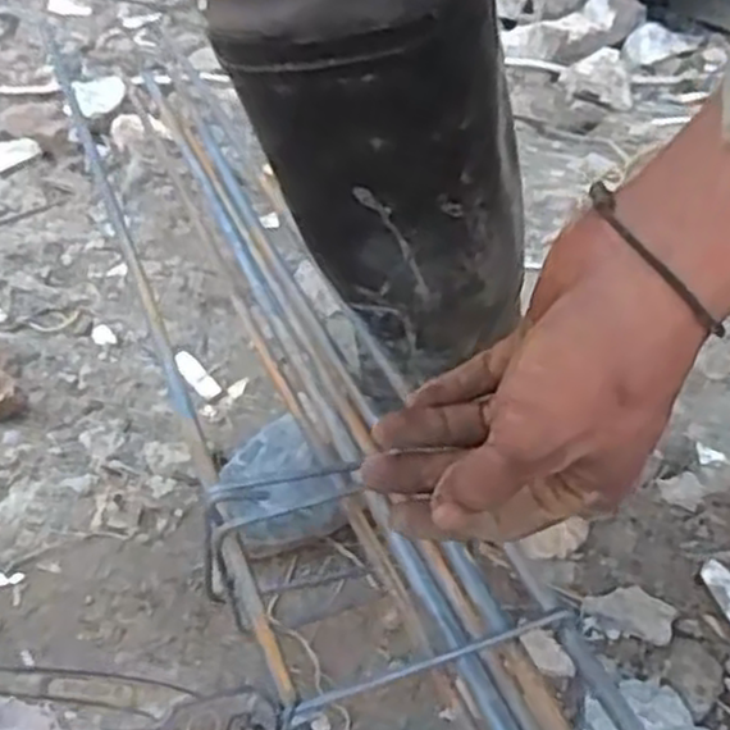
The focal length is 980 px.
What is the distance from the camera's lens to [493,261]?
58.3 centimetres

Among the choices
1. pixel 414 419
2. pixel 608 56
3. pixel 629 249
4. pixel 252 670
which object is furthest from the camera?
pixel 608 56

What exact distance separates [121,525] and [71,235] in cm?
40.3

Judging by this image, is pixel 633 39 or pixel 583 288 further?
pixel 633 39

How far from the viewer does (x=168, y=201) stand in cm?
103.8

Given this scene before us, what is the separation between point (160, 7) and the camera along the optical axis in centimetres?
144.9

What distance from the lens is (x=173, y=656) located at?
616 mm

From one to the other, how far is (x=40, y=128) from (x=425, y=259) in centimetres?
73.2

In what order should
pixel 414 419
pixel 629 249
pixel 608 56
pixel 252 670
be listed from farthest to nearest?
1. pixel 608 56
2. pixel 252 670
3. pixel 414 419
4. pixel 629 249

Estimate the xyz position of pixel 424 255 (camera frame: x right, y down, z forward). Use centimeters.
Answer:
(3.4, -6.0, 57.0)

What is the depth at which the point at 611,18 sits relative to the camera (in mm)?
1362

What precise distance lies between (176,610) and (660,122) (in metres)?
0.839

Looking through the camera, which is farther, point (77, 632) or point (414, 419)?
point (77, 632)

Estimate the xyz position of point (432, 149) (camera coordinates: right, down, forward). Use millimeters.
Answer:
(34, -106, 511)

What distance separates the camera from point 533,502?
37.0cm

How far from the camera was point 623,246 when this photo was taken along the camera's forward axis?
31.4cm

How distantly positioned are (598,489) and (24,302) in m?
0.725

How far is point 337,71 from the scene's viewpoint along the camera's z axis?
47.8 centimetres

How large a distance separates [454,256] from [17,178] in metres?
0.678

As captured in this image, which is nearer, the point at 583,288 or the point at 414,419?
the point at 583,288

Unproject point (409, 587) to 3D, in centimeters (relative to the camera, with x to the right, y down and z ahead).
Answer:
(2.1, 10.6, 45.2)

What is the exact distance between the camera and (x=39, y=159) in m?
1.104

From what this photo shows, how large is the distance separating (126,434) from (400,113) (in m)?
0.404
